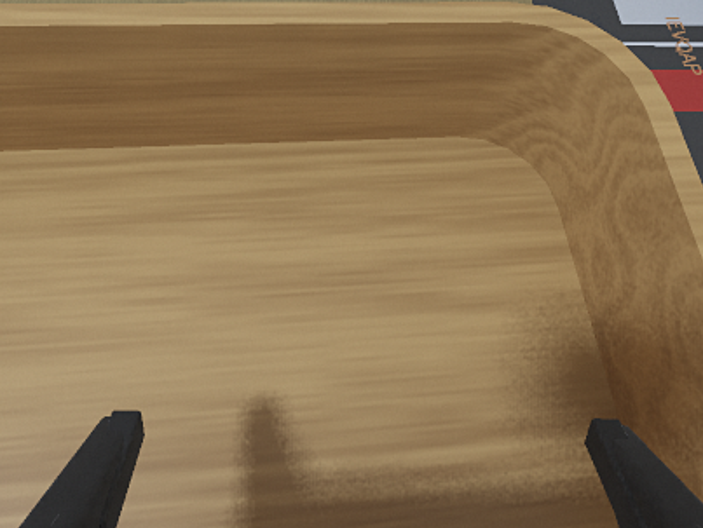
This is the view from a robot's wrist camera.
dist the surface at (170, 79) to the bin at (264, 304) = 7 centimetres.
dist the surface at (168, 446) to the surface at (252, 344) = 4 centimetres.
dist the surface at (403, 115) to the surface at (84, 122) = 10 centimetres.
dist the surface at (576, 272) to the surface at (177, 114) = 14 centimetres.
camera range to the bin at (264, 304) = 20 centimetres.
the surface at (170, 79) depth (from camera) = 19 centimetres.
